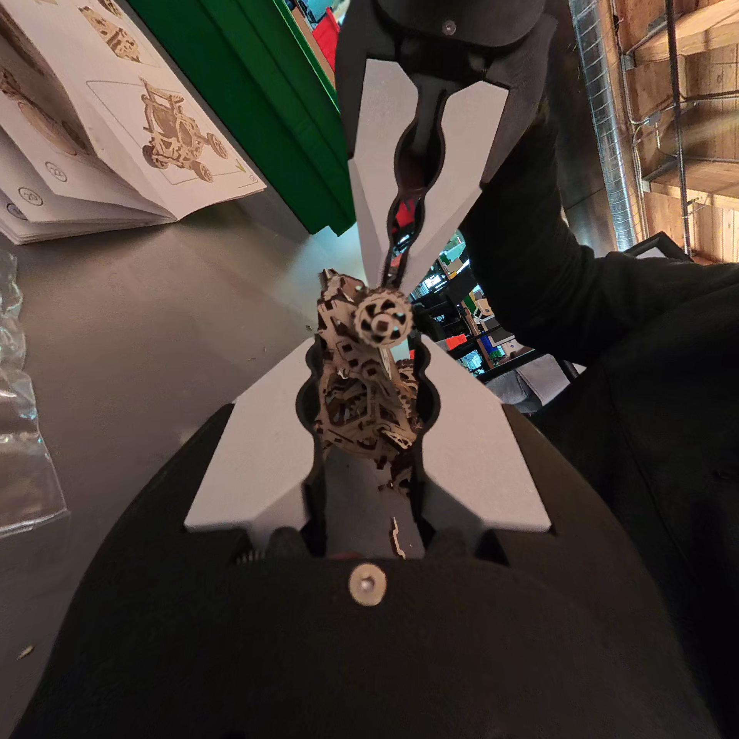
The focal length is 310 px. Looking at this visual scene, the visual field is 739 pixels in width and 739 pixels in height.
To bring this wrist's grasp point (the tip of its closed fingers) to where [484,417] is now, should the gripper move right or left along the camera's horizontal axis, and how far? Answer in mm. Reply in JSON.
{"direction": "right", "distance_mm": 32}

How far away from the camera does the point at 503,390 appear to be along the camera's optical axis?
1.332 m

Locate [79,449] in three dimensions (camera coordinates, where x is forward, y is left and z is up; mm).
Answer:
(98, 92, -25)

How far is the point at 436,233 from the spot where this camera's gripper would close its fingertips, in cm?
5.6

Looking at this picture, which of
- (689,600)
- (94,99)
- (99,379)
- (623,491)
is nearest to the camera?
(99,379)

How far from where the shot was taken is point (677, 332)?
28.2 centimetres

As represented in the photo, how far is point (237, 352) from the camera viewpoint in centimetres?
17.9

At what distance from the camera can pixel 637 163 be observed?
3.340 metres

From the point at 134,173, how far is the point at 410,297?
15.751 feet

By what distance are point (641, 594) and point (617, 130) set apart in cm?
444.9

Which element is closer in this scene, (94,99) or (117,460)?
(117,460)

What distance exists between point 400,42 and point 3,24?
160 mm

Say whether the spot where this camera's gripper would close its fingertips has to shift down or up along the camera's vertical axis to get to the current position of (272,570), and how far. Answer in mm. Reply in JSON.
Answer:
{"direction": "down", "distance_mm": 48}

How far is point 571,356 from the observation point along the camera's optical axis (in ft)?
1.277

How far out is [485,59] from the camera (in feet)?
0.439

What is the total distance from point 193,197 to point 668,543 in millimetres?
389

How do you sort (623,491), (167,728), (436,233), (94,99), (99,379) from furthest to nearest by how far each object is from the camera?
1. (623,491)
2. (94,99)
3. (436,233)
4. (99,379)
5. (167,728)

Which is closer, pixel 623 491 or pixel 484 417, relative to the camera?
pixel 484 417

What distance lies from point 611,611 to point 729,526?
9.95 inches

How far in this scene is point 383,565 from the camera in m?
0.052

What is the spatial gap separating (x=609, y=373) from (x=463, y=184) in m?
0.275

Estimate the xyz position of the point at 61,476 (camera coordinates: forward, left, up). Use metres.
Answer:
(0.092, 0.092, -0.032)

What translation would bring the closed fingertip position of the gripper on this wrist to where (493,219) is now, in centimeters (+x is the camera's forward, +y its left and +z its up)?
(12.9, -11.2, 12.0)

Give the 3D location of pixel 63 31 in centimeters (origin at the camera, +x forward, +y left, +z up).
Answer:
(16.3, 16.1, 17.7)

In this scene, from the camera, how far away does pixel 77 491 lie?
0.308 feet

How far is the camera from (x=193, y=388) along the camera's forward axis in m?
0.144

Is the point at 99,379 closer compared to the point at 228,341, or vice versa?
the point at 99,379
